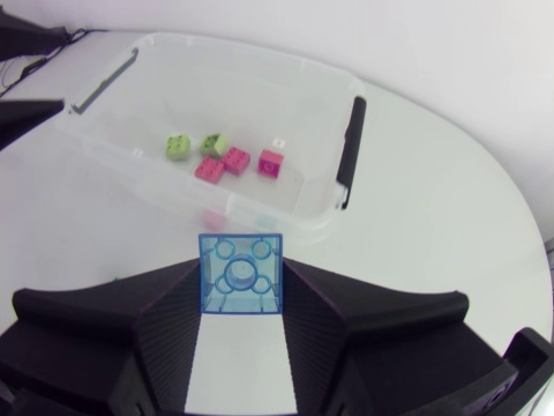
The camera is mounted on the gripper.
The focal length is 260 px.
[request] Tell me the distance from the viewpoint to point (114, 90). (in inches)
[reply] I'd estimate 9.8 in.
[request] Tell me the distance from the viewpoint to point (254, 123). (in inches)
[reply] 13.3 in or so.
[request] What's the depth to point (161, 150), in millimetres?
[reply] Maybe 386 mm.
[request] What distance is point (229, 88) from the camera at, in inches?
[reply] The camera is 11.9 in from point (229, 88).
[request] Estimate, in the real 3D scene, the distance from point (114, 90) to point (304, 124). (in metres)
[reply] roughly 0.240 m
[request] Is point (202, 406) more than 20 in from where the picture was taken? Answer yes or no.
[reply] No
